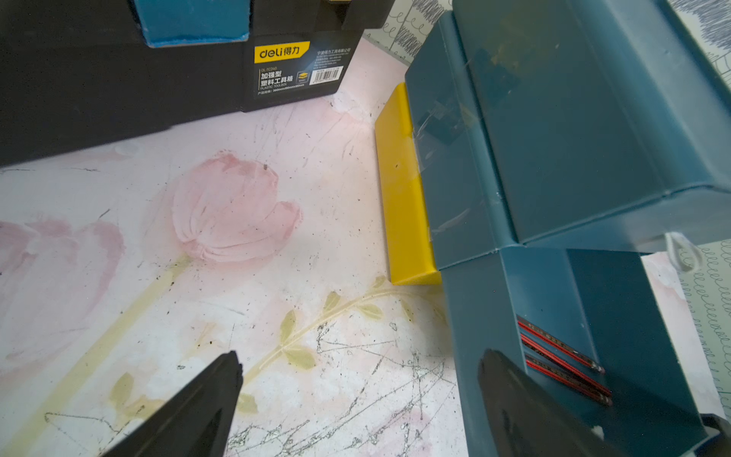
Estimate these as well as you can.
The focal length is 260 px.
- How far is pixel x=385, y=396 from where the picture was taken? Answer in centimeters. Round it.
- 24 centimeters.
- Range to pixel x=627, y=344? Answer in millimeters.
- 237 millimeters.
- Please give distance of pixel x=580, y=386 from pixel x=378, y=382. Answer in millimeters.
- 184 millimeters.
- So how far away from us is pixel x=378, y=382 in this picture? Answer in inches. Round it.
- 10 inches.
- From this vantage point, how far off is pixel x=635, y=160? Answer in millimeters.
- 104 millimeters.
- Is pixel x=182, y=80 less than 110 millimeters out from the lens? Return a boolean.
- False
